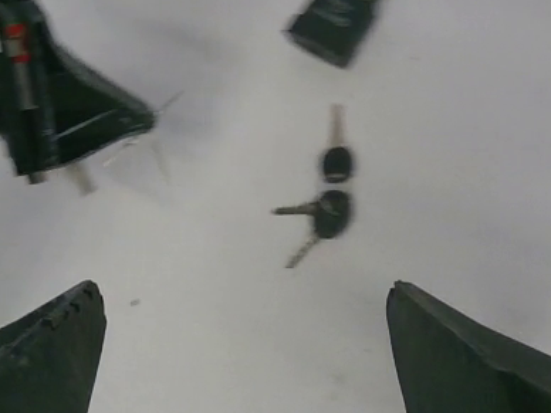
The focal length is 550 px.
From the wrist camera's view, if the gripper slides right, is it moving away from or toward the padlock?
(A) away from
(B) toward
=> B
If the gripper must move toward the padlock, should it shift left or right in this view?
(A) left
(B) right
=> B
